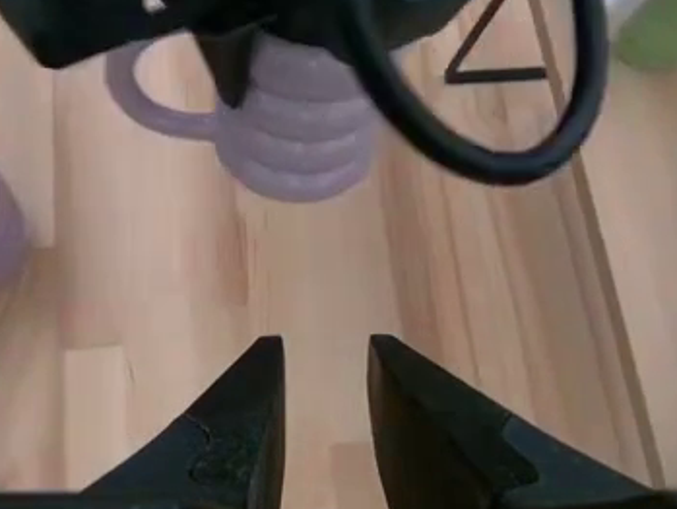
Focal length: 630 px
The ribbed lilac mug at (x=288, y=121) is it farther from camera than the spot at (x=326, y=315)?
No.
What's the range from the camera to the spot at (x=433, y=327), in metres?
Around 0.477 metres.
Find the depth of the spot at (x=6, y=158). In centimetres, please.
Around 46.0 centimetres.
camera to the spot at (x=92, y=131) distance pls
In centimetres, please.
Around 47.7 centimetres.
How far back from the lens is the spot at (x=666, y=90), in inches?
Around 15.3 inches.
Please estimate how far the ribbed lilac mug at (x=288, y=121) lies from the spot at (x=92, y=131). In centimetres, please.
Around 26.2 centimetres.
